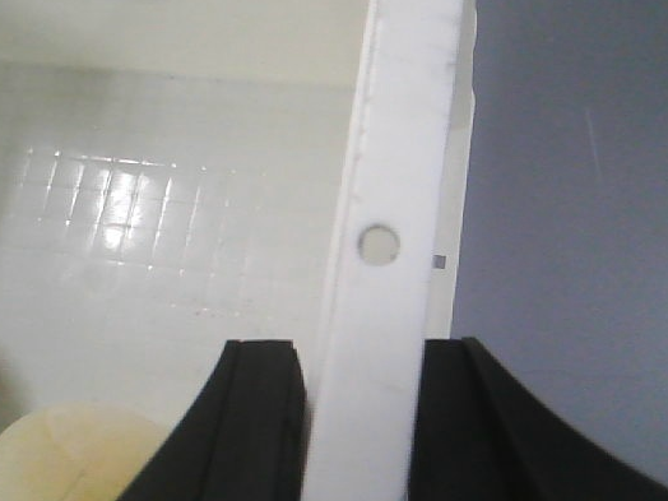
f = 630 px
Which is closer to where the photo was taken from, the spot at pixel x=439, y=80 or the spot at pixel x=255, y=43? Use a full sentence.
=> Weighing the spot at pixel x=439, y=80 against the spot at pixel x=255, y=43 for camera distance, the nearer is the spot at pixel x=439, y=80.
Give me the range from the camera to the spot at pixel x=56, y=291. [centimetres] Use a full sentence.
=> The spot at pixel x=56, y=291 is at a depth of 35.0 cm.
Of the two, the spot at pixel x=409, y=358 and the spot at pixel x=33, y=31, which is closest to the camera? Use a full sentence.
=> The nearer to the camera, of the spot at pixel x=409, y=358 and the spot at pixel x=33, y=31, is the spot at pixel x=409, y=358.
farther from camera: the spot at pixel x=304, y=307 or the spot at pixel x=351, y=487? Use a full sentence.
=> Of the pair the spot at pixel x=304, y=307 and the spot at pixel x=351, y=487, the one farther out is the spot at pixel x=304, y=307.
